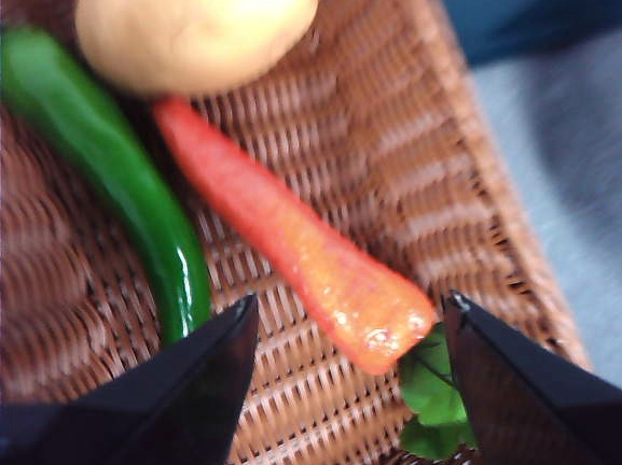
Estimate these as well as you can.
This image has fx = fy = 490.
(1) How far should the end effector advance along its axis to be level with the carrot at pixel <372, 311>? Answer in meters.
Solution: 0.047 m.
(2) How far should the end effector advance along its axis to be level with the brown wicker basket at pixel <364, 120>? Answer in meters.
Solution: 0.119 m.
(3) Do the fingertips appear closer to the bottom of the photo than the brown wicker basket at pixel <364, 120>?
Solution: Yes.
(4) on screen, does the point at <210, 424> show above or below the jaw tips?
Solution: Below.
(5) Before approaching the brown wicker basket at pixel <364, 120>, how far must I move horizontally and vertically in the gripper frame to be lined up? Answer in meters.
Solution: 0.006 m right, 0.030 m up.
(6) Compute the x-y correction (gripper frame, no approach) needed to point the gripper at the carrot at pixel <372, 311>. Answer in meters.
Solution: 0.007 m right, 0.030 m down.
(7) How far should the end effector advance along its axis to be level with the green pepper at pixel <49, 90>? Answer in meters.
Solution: 0.063 m.
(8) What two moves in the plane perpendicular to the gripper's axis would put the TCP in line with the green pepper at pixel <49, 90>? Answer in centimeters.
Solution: 10.7 cm left, 5.0 cm up.
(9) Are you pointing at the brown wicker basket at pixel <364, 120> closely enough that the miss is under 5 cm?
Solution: Yes.
